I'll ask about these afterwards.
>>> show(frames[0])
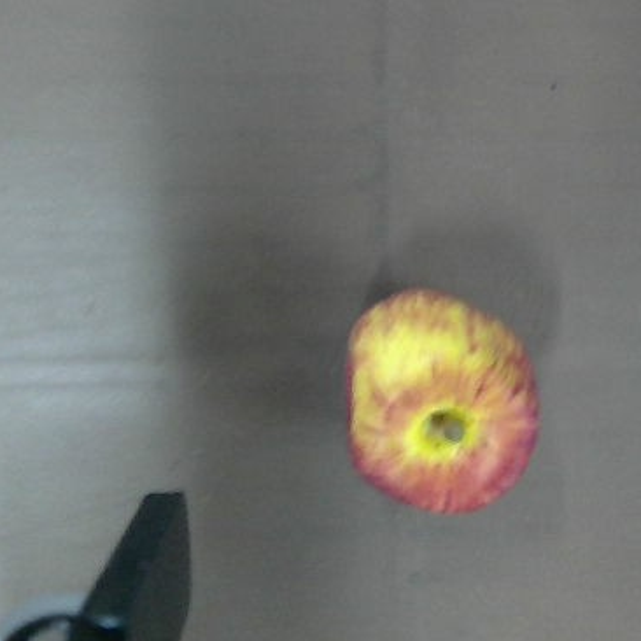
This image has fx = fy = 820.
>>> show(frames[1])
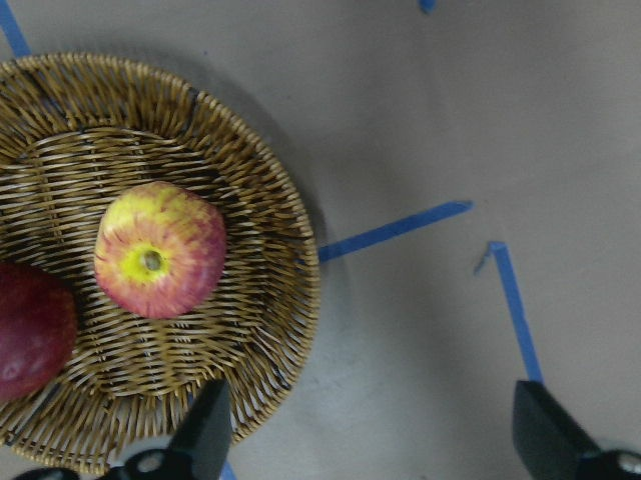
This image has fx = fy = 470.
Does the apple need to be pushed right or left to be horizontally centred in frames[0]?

left

